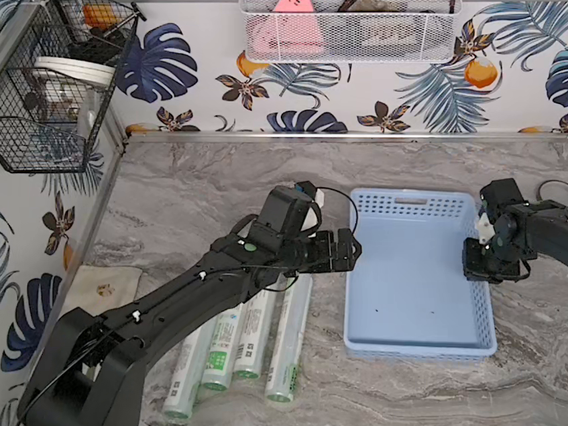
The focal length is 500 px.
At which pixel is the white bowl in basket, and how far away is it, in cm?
(90, 70), 81.4 cm
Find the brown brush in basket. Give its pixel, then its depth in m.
(358, 1), 0.923 m
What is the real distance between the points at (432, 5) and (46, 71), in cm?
68.0
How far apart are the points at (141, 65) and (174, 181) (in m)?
0.267
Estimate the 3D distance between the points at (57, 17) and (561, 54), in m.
1.028
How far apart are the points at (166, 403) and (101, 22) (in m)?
0.720
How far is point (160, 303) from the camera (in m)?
0.515
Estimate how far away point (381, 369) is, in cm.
88.1
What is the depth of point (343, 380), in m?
0.872
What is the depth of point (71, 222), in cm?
107.7
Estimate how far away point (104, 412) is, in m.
0.434
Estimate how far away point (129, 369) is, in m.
0.433
